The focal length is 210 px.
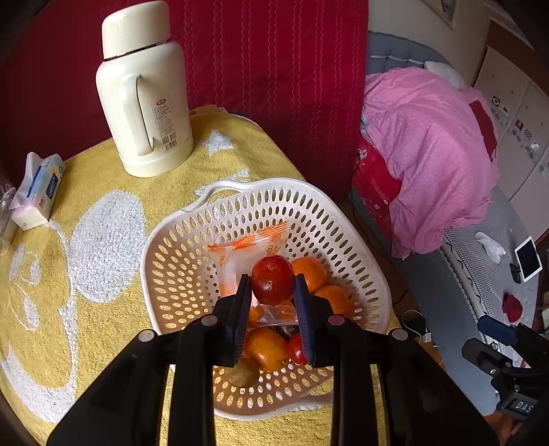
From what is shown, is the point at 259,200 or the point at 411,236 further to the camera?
the point at 411,236

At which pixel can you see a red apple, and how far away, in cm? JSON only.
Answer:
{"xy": [272, 281], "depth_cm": 11.2}

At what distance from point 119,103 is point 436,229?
105.6 cm

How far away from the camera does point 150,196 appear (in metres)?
0.24

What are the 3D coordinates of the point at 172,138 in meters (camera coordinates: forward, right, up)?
(0.244, -0.135, 0.119)

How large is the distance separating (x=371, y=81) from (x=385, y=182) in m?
0.62

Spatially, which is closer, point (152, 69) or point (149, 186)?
point (152, 69)

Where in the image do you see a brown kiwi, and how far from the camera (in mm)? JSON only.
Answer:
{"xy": [244, 374], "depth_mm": 123}

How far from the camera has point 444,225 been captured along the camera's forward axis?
70.1 cm

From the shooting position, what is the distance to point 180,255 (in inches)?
6.89

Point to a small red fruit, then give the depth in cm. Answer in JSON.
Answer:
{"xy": [297, 350], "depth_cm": 13.6}

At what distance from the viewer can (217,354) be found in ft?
0.22

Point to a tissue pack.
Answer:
[38, 190]

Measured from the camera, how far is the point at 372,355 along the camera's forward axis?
64mm

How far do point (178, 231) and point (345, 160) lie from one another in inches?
41.25

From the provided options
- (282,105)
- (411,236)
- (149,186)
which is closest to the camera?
(149,186)

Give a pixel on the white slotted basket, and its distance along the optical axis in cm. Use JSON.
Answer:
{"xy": [178, 261], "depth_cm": 17.3}

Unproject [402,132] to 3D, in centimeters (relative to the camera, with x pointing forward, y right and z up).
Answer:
(78.9, 61.8, 44.2)

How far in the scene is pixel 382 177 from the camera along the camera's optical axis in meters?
0.95

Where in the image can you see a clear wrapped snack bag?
[240,254]

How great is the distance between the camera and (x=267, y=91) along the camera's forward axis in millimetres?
683

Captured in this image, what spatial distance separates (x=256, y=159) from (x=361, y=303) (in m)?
0.24

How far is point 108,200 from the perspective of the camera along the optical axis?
0.757ft
